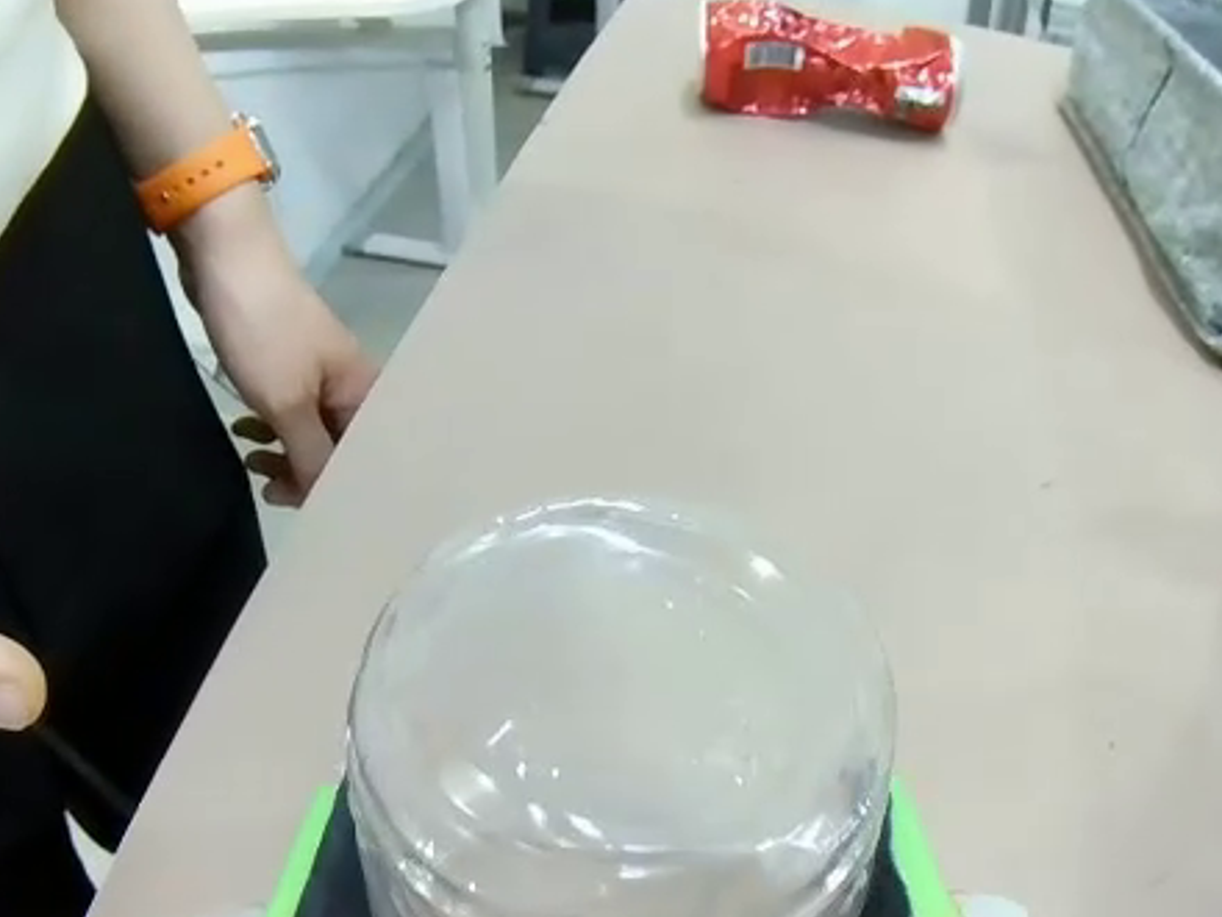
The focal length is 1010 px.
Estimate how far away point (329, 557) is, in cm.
25.6
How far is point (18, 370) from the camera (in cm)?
26.8
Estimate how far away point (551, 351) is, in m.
0.316
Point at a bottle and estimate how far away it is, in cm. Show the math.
Position in the image: (623, 729)
Opposite edges: (360, 830), (882, 821)
Size in the image = √((882 − 360)² + (830 − 821)²) = 522 px
True size ≈ 5.7 cm
Distance from the camera = focal length × true size / size in the image = 1010 × 5.7 / 522 = 11.0 cm
